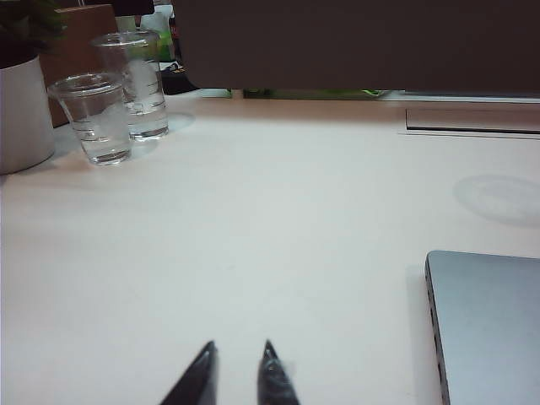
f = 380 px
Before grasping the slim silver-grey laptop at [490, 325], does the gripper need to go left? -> no
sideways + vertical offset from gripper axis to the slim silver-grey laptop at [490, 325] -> right by 5.5 inches / down by 4.0 inches
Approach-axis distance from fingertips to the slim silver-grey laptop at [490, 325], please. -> 4.3 inches
